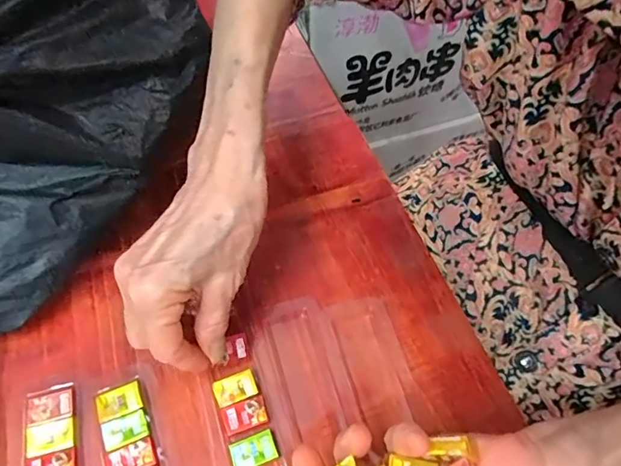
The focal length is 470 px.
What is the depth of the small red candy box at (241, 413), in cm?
28.3
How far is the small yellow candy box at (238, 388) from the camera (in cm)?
29.1
